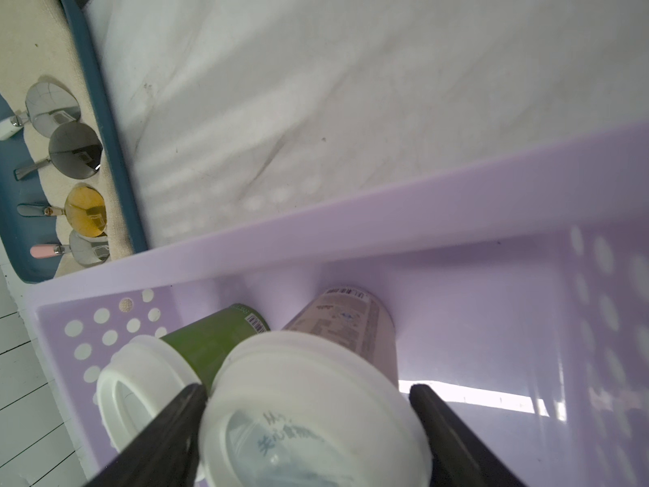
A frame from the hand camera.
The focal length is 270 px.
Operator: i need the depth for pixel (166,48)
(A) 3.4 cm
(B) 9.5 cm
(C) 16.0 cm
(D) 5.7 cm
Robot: (C) 16.0 cm
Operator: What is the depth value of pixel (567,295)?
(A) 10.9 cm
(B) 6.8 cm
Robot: (A) 10.9 cm
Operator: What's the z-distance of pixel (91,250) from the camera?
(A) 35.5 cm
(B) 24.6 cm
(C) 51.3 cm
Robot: (B) 24.6 cm
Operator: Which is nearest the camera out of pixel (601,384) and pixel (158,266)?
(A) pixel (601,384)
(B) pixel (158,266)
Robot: (B) pixel (158,266)
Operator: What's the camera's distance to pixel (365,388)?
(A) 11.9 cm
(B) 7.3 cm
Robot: (B) 7.3 cm
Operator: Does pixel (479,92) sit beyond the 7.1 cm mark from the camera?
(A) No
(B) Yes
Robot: (B) Yes
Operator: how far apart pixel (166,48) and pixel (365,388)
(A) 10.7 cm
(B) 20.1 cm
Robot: (B) 20.1 cm
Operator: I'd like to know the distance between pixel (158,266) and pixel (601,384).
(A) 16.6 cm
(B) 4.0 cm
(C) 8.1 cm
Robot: (A) 16.6 cm
